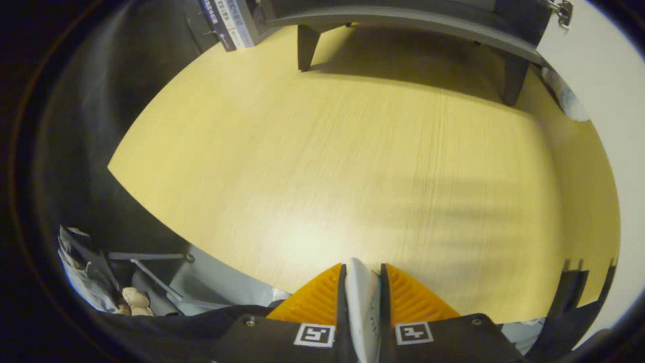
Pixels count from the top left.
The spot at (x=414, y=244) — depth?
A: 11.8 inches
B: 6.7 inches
B
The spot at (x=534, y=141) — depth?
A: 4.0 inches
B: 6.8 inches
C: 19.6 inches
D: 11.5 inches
B
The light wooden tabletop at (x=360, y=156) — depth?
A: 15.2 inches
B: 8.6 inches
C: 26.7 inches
B
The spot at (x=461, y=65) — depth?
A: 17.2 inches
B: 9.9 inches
B
